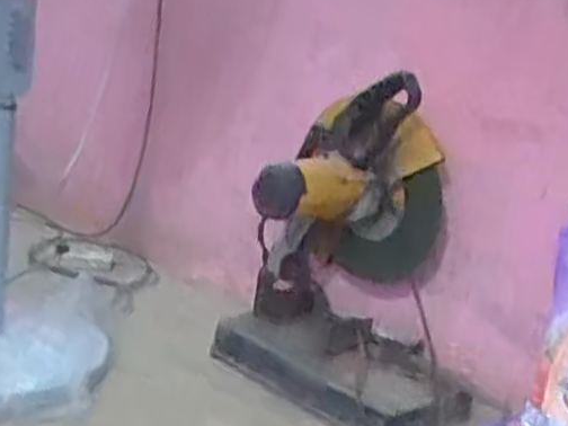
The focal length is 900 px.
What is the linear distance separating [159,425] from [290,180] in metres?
0.438

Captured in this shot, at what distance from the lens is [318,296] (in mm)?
1754

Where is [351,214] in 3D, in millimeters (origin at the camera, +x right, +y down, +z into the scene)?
(116, 3, 1566)

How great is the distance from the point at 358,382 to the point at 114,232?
1.002m

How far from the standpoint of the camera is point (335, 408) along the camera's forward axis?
4.909ft

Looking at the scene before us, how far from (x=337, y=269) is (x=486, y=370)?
1.089 feet

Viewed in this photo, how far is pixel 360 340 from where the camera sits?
158.1 cm

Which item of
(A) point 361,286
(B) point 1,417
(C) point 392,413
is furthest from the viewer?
(A) point 361,286

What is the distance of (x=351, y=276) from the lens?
1.703m

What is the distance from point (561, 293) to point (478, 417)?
26.6 centimetres

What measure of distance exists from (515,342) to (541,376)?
0.108m

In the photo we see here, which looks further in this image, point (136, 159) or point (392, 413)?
point (136, 159)

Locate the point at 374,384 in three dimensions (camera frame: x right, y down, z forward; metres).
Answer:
(0.157, 0.297, 1.552)

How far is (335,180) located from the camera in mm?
1503

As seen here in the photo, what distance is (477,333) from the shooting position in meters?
1.533

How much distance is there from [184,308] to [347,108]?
666 mm

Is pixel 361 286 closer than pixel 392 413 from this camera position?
No

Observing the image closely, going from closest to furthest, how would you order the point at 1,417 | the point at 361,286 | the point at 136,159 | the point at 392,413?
the point at 1,417 < the point at 392,413 < the point at 361,286 < the point at 136,159

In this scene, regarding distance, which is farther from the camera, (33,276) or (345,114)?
(33,276)

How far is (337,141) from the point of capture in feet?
4.723

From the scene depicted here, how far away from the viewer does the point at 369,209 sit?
1.544 m

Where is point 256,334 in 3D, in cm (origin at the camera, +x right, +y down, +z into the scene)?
(-4.8, 21.1, 157.1)

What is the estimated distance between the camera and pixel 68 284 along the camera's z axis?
5.417ft
